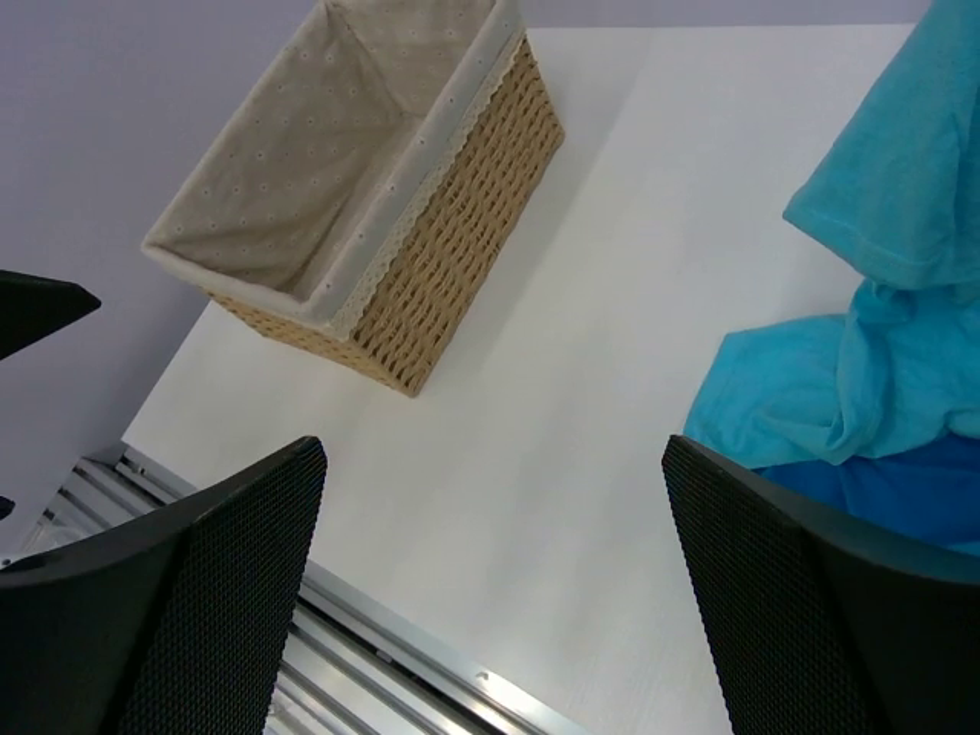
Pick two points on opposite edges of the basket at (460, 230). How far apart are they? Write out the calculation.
Actual size ≈ 30.7 cm
Edges: (253, 87), (507, 238)
Size in the image = sqrt((507 - 253)^2 + (238 - 87)^2) = 295 px
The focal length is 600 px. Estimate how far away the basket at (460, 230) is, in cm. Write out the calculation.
Depth = focal length * actual size / size in the image = 600 * 30.7 / 295 = 62.4 cm
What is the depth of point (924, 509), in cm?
38.8
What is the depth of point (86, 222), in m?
0.68
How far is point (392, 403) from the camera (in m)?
0.61
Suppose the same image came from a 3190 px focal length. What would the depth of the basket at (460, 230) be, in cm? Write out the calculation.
Depth = focal length * actual size / size in the image = 3190 * 30.7 / 295 = 332.0 cm
